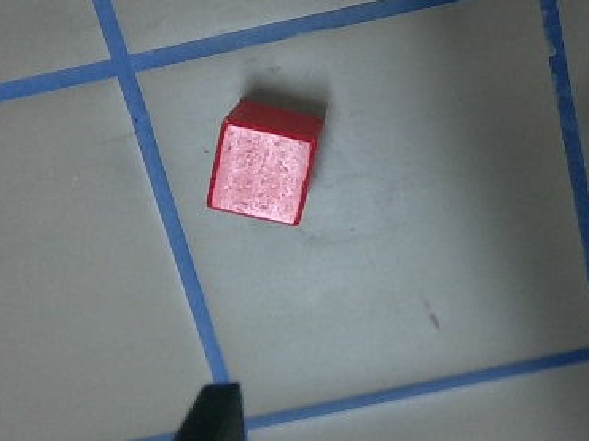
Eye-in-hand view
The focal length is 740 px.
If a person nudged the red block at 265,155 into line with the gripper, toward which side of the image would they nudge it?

Right.

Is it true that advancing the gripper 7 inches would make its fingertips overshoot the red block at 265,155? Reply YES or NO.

NO.

